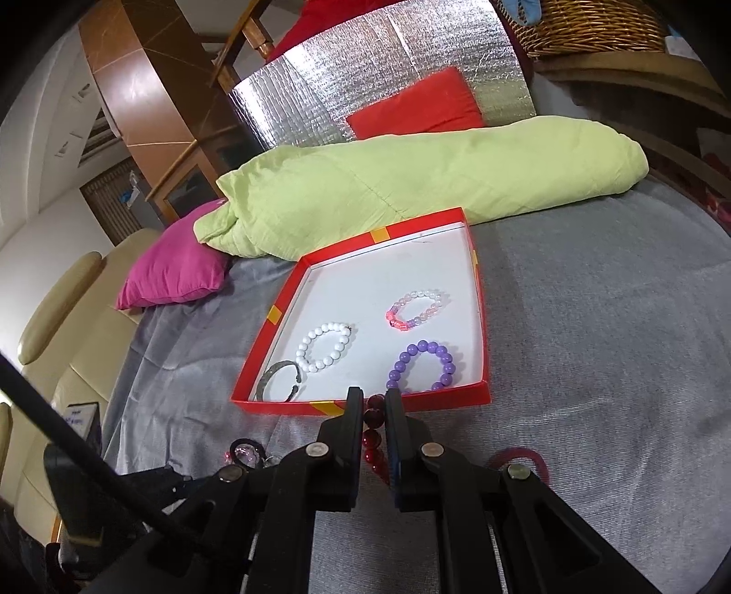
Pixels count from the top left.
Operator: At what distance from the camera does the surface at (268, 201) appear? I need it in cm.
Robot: 44.5 cm
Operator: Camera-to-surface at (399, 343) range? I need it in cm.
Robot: 26.0 cm
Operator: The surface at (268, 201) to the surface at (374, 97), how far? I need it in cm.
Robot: 62.9 cm
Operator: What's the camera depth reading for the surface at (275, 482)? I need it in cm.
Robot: 6.2 cm
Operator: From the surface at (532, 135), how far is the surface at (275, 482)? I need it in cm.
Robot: 46.2 cm
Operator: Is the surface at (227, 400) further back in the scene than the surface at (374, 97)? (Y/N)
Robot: N
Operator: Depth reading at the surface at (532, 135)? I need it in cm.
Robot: 28.8 cm
